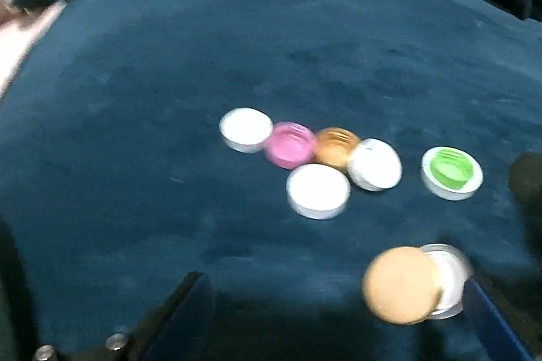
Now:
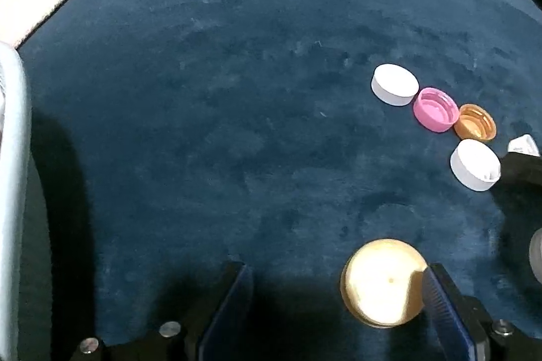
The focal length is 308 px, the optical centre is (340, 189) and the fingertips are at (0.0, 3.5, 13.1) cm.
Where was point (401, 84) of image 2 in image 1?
[250, 128]
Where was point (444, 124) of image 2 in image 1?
[297, 158]
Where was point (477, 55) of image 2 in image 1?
[362, 64]
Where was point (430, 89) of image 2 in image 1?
[283, 125]
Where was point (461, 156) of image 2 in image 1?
[292, 190]
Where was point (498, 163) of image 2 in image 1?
[348, 188]
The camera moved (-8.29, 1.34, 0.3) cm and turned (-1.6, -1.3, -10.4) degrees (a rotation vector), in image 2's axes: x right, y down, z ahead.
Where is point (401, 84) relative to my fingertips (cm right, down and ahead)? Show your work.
In image 1: (250, 128)
Lens distortion: small
Without the rotation = (250, 128) rotated by (1.6, 1.3, 10.4) degrees = (270, 105)
Parallax in x = 270 - 401 = -131 px
Pixels from centre = 270 - 340 = -70 px
Depth = (focal length · move right - pixels from centre · move ahead) / parallax = (308 · (-8.29) - (-70) · 0.3) / (-131) = (-2553.32 - (-21)) / (-131) = -2532.32 / (-131) = 19.3 cm
Right of the camera ≈ 4.0 cm
Down from the camera ≈ -7.0 cm
From the fingertips = (right, down, depth) - fingertips = (4.0, -7.0, 19.3) - (0.0, 3.5, 13.1) = (4.0, -10.5, 6.2) cm
Would closing now pinch that exact spot? no
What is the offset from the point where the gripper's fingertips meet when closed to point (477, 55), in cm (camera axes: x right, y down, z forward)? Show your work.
In image 1: (362, 64)
Lens distortion: too large to triangulate
Depth by eye ≈ 24.9 cm
Right of the camera ≈ 12.8 cm
Down from the camera ≈ -12.7 cm
From the fingertips = (right, down, depth) - fingertips = (12.8, -12.7, 24.9) - (0.0, 3.5, 13.1) = (12.8, -16.2, 11.8) cm
Would closing now pinch that exact spot? no
